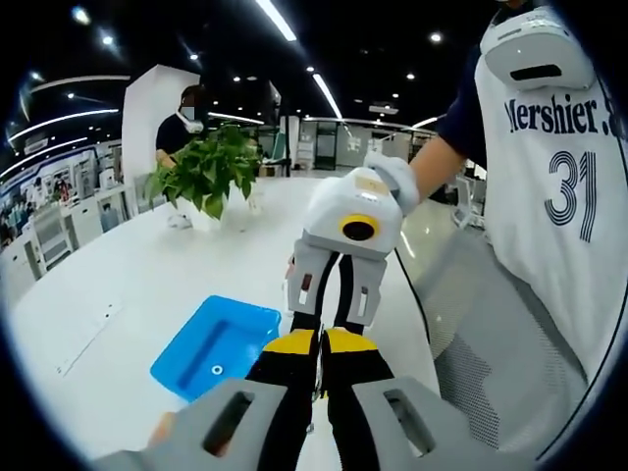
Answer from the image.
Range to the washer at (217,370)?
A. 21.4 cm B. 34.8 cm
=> A. 21.4 cm
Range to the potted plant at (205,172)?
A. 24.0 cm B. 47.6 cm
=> B. 47.6 cm
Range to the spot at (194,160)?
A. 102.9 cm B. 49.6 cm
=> B. 49.6 cm
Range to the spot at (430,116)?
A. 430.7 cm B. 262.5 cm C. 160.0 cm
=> A. 430.7 cm
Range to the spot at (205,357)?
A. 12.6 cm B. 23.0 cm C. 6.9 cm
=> B. 23.0 cm
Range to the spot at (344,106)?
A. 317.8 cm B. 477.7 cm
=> B. 477.7 cm
